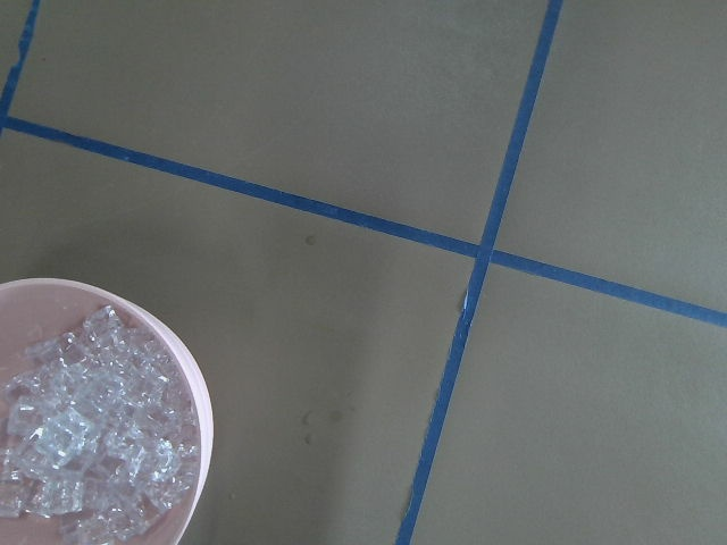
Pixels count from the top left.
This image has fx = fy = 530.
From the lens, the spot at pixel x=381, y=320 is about 39.8 cm away.
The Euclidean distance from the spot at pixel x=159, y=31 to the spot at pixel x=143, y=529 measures 37.4 cm.
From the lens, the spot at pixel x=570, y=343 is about 38.9 cm away.
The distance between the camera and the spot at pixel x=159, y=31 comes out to 42.1 cm.
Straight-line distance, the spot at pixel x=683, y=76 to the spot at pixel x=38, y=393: 52.2 cm.
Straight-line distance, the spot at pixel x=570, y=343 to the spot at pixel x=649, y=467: 10.5 cm.
